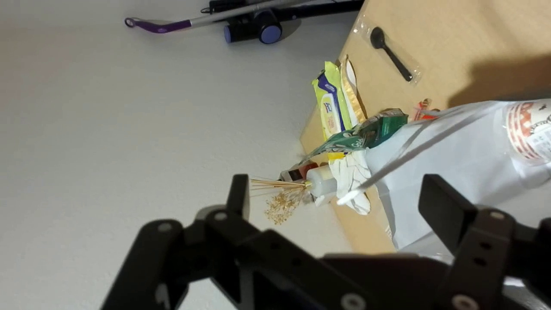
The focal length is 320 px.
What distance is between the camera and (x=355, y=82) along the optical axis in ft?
2.435

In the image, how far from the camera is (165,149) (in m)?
0.966

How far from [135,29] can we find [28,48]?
1.090 ft

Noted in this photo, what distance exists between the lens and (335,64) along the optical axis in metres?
0.813

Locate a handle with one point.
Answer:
(388, 166)

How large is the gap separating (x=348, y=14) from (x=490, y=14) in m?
1.155

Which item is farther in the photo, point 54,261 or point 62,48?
point 62,48

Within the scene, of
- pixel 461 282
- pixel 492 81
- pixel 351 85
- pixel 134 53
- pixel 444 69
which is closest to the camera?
pixel 461 282

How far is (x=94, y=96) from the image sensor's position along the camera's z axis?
0.986 m

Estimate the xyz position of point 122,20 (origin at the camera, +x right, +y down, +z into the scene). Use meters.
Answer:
(-0.558, -0.486, 1.138)

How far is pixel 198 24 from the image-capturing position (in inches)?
47.57

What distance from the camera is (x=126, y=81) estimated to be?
3.416 feet

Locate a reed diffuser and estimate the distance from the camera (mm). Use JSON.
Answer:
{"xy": [322, 181], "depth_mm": 810}

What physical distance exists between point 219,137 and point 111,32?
1.821 feet

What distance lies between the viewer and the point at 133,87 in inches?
40.85

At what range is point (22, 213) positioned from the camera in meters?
0.794

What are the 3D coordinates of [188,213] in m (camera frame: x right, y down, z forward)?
(-0.251, 0.165, 0.894)

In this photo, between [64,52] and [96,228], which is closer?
[96,228]

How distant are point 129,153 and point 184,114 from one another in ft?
0.695
